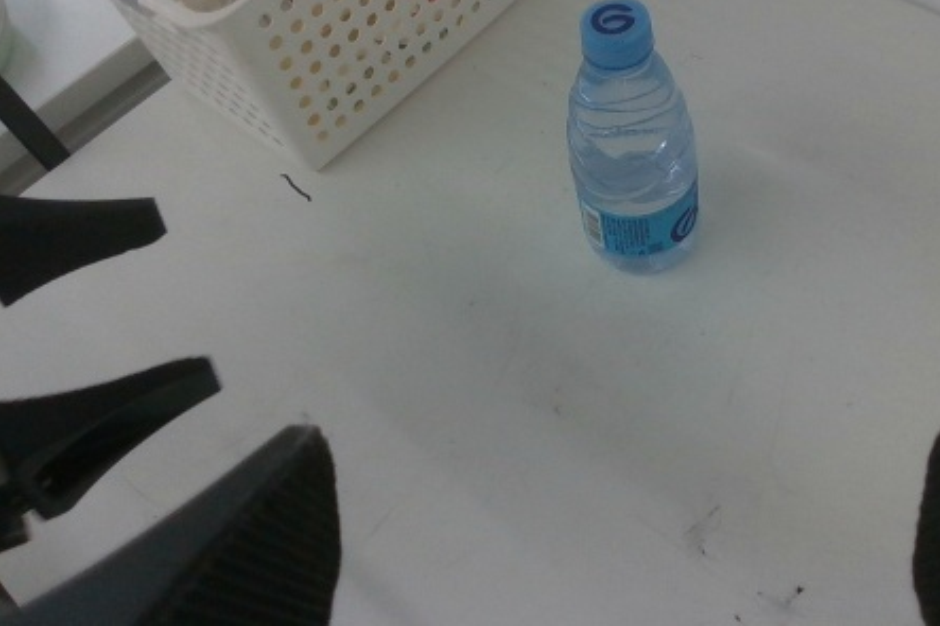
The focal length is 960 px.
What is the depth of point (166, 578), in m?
0.08
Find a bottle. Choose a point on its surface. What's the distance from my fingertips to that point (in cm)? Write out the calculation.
Where the fingertips would meet: at (620, 507), depth ≈ 11.9 cm
Bottle: at (629, 128), depth ≈ 44.3 cm
Forward = object depth - fingertip depth = 44.3 - 11.9 = 32.4 cm
Right of the fingertips ≈ 2.4 cm
Down from the fingertips ≈ -8.8 cm
Distance = √(forward² + right² + down²) = √(32.4² + 2.4² + (-8.8)²) = 33.7 cm
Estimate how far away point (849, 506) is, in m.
0.45
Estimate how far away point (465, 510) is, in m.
0.47
